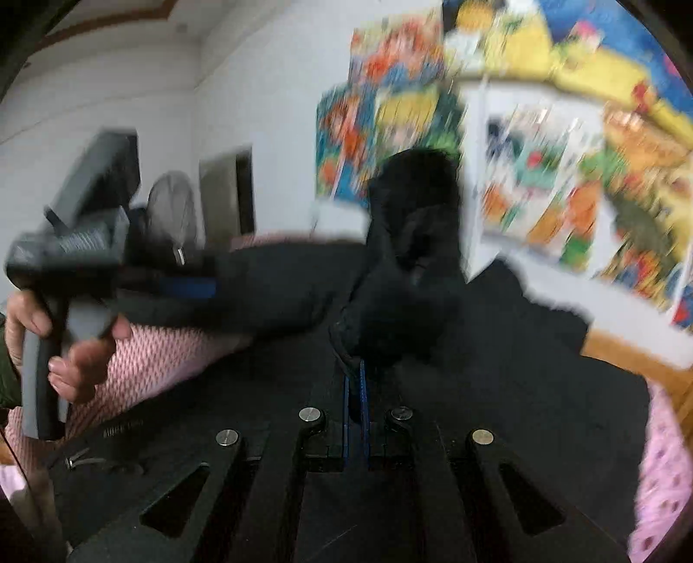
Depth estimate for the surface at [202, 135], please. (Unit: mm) 1241 millimetres
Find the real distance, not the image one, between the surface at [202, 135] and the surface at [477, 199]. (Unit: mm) 1594 millimetres
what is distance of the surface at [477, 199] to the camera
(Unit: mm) 432 millimetres
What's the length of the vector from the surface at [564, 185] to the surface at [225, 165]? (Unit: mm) 1219 millimetres
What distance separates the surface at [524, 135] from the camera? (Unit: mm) 323 millimetres
